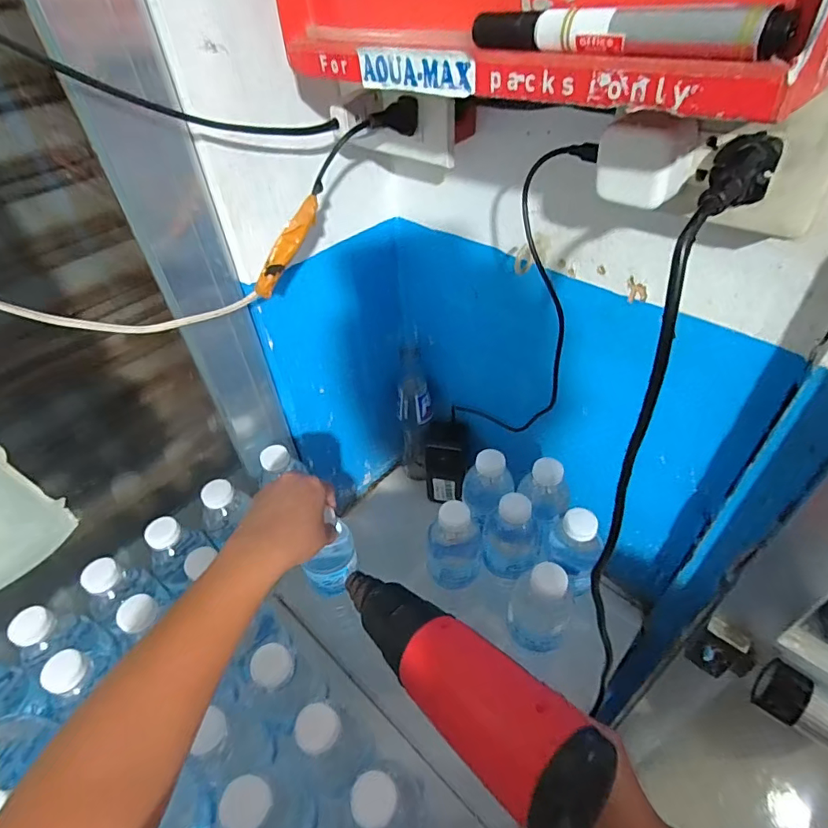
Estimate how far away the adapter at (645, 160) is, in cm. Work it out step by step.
Opposite edges: (598, 150), (708, 150)
Actual size parallel to the image plane ≈ 6.3 cm
Apparent size = 708 - 598 = 110 px
Focal length ≈ 480 px
Distance from the camera = focal length × actual size / apparent size = 480 × 6.3 / 110 = 27.5 cm
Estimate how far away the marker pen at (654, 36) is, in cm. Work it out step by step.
Opposite edges: (472, 32), (794, 32)
Actual size parallel to the image plane ≈ 13.8 cm
Apparent size = 794 - 472 = 322 px
Distance from the camera = focal length × actual size / apparent size = 480 × 13.8 / 322 = 20.6 cm
